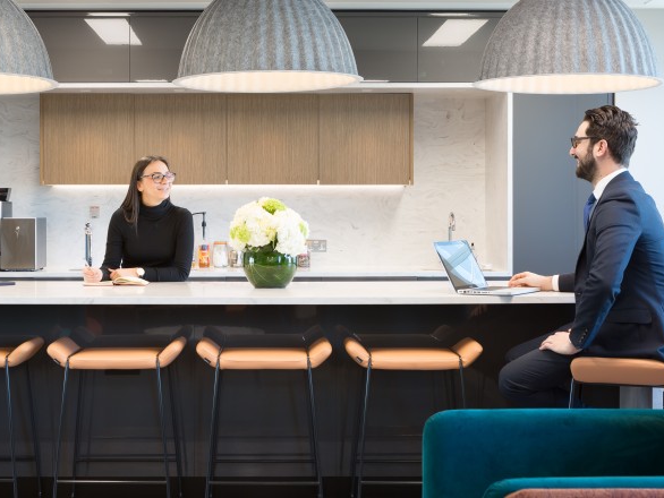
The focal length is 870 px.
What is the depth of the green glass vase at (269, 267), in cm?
358.8
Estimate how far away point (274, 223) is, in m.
3.542
